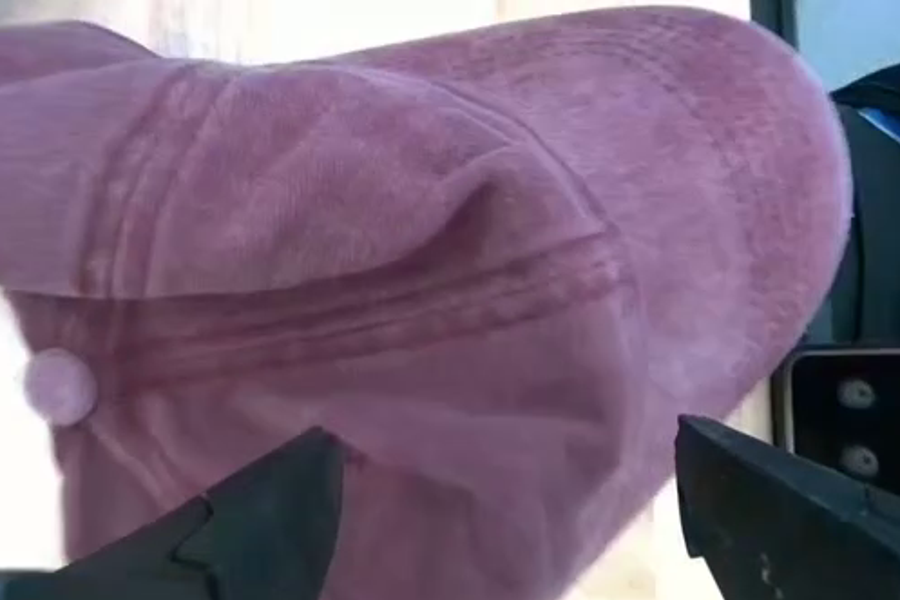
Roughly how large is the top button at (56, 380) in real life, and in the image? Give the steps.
True size ≈ 1.7 cm
Endpoints: (41, 351), (77, 422)
Size in pixels = sqrt((77 - 41)^2 + (422 - 351)^2) = 80 px
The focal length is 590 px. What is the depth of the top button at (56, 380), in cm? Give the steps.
Distance = focal length * true size / size in pixels = 590 * 1.7 / 80 = 12.5 cm
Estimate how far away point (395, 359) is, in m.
0.113
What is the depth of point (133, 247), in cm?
10.7
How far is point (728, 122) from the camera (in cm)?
12.7
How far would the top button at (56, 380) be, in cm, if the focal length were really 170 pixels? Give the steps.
Distance = focal length * true size / size in pixels = 170 * 1.7 / 80 = 3.6 cm
